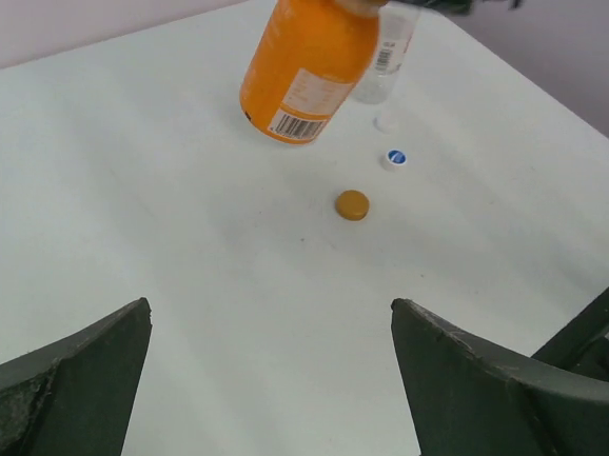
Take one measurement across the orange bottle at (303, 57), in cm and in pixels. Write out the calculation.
Actual size ≈ 6.1 cm
Endpoints: (262, 39), (357, 80)
Size in pixels = √((357 - 262)² + (80 - 39)²) = 103 px
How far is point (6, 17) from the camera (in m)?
0.547
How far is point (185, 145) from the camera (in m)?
0.544
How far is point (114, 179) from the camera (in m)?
0.507
